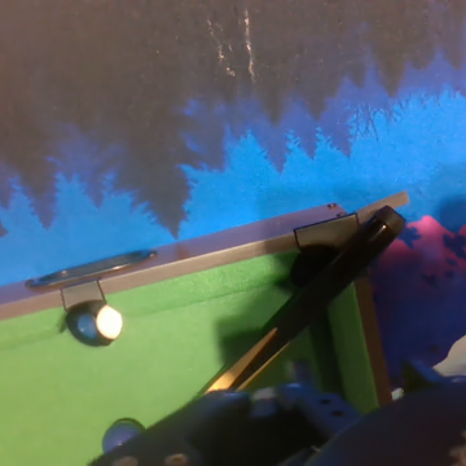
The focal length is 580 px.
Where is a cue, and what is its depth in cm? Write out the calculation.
Location: (379, 232)
Endpoints: (293, 295), (316, 318)
Apparent size = √((316 - 293)² + (318 - 295)²) = 33 px
True size ≈ 1.9 cm
Depth = focal length · true size / apparent size = 580 · 1.9 / 33 = 33.4 cm
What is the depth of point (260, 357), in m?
0.34
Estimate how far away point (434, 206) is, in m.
0.42
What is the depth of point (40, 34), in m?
0.39
